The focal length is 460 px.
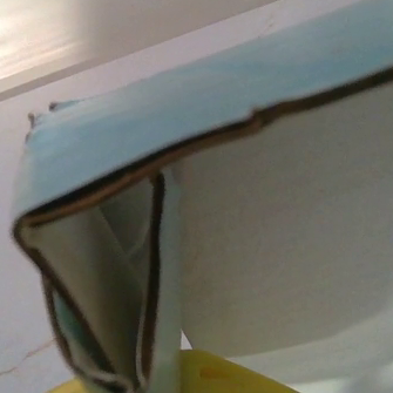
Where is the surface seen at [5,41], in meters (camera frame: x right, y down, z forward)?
(-0.176, -0.143, 0.414)

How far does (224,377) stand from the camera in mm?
79

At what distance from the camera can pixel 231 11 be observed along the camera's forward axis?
44.4 centimetres

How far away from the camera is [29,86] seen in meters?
0.431

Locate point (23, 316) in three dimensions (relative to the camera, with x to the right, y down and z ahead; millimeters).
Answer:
(-81, 56, 209)

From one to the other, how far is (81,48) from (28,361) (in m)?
0.325

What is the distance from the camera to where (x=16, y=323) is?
8.13 inches

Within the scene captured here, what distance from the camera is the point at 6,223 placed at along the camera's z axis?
0.268 m

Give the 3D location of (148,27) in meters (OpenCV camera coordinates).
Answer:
(-0.046, -0.160, 0.437)

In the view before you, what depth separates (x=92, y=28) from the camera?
425 millimetres

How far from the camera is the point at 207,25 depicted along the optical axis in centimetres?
41.5

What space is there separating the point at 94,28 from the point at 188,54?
107 millimetres

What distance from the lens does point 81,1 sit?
0.410 meters

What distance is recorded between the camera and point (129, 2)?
420 mm
